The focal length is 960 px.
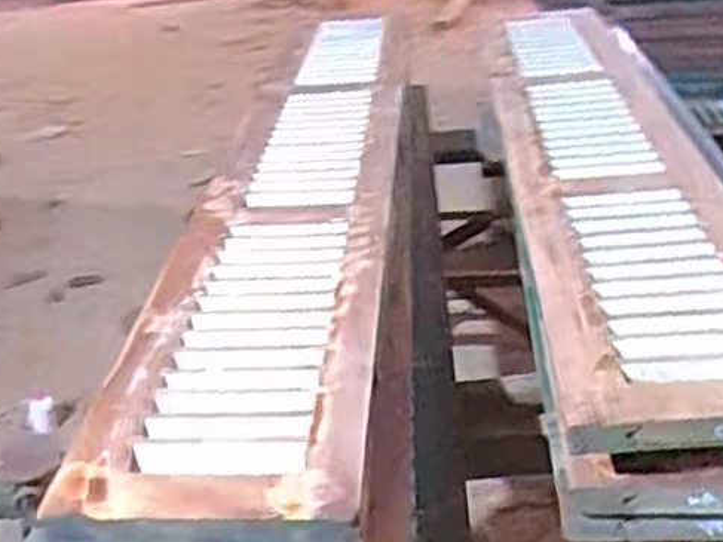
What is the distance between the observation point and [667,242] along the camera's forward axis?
1.243 meters

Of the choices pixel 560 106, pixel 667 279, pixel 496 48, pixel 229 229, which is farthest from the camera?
pixel 496 48

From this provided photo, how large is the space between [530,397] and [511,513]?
0.796m

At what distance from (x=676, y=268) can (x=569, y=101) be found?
0.598 m

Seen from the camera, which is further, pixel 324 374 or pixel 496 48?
pixel 496 48

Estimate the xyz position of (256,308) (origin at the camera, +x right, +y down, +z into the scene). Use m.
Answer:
(-0.125, 0.044, 1.132)

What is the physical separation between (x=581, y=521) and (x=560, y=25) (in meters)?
1.979

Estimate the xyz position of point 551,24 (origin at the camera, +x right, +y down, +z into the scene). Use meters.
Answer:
(0.542, -0.703, 2.724)

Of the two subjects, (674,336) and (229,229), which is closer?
(674,336)

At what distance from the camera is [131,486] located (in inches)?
33.53

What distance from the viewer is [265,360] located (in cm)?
103.3

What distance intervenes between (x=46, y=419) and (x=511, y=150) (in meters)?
1.348

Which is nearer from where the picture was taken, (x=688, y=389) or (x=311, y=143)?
(x=688, y=389)

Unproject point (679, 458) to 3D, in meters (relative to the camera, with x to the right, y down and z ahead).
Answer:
(0.313, 0.184, 0.958)

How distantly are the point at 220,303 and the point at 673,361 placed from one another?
505 millimetres

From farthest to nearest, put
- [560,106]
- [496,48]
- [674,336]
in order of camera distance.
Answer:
[496,48] → [560,106] → [674,336]

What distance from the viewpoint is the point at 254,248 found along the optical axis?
1.280 metres

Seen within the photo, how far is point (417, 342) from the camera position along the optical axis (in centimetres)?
126.6

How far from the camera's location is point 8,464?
2.056 meters

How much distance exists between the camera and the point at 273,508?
81.5cm

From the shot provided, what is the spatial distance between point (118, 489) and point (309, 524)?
0.176 m

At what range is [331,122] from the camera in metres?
1.760

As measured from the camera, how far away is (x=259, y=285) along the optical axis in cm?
117.6
